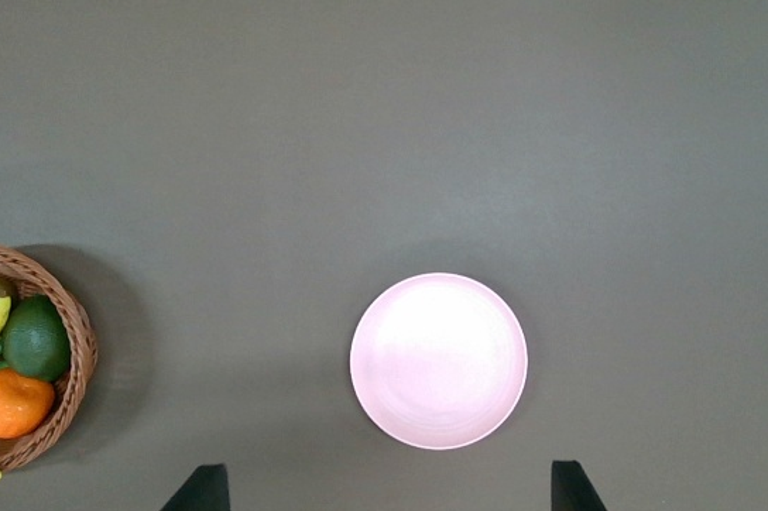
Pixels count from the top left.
Input: What is the larger object in real life, the green fruit at <36, 340> or the pink plate at <438, 347>?
a. the pink plate
b. the green fruit
Output: a
Input: left or right: which way must the green fruit at <36, 340> shift to be centred horizontally in the frame?
a. right
b. left
Output: a
Input: To get the green fruit at <36, 340> over to the pink plate at <438, 347>, would it have to go right or left in the image?
a. right
b. left
Output: a
